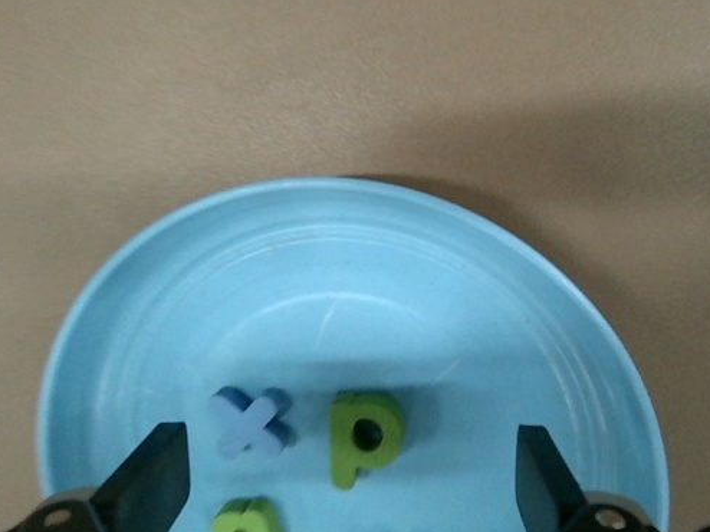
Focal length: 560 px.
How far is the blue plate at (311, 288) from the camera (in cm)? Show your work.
Real size ≈ 18.2 cm
Opposite edges: (45, 381), (640, 381)
Size in pixels = 640 − 45 = 595 px
Distance = focal length × real size ÷ size in pixels = 560 × 18.2 ÷ 595 = 17.1 cm
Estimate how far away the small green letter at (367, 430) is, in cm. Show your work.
Real size ≈ 2.4 cm
Opposite edges: (367, 393), (367, 468)
Size in pixels = 468 − 393 = 75 px
Distance = focal length × real size ÷ size in pixels = 560 × 2.4 ÷ 75 = 17.9 cm
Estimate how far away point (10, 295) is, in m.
0.208
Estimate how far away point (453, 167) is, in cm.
17.6
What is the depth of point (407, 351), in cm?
18.4
